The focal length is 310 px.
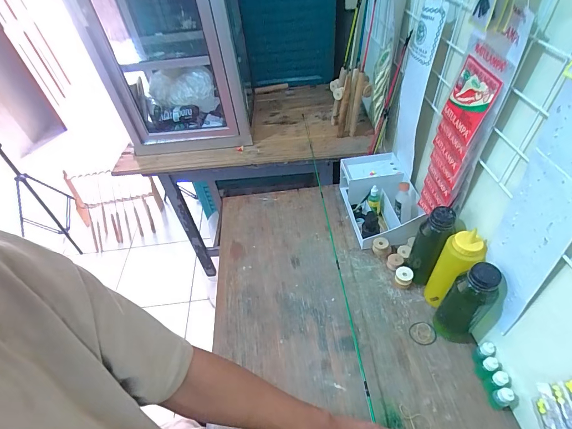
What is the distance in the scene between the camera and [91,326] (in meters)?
0.237

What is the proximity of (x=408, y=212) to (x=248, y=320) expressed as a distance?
43.6 centimetres

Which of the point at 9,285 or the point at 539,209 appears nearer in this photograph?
the point at 9,285

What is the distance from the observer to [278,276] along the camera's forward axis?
71.0cm

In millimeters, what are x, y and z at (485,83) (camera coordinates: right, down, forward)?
(283, -185, 441)

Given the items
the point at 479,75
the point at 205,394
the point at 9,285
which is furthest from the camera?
the point at 479,75

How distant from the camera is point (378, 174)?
0.786m

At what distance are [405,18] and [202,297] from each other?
1335 millimetres

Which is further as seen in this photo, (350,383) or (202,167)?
(202,167)

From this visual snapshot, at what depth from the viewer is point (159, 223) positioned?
5.957ft

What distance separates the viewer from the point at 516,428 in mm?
492

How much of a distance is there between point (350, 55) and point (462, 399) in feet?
2.863

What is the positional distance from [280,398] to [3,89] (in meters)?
2.780

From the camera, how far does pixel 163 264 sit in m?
1.780

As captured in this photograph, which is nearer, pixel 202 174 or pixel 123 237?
pixel 202 174

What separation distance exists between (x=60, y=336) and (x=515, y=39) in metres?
0.560

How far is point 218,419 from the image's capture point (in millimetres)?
374

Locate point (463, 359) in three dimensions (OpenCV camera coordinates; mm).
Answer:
(317, 260, 558)

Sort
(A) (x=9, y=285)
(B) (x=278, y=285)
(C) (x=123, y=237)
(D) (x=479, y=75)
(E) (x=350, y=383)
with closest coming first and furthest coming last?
(A) (x=9, y=285)
(D) (x=479, y=75)
(E) (x=350, y=383)
(B) (x=278, y=285)
(C) (x=123, y=237)

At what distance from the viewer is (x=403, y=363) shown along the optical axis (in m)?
0.566

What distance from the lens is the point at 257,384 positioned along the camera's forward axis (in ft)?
1.290

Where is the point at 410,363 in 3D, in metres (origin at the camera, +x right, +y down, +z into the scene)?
(0.225, 0.271, 0.564)

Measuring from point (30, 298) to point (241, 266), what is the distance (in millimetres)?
546
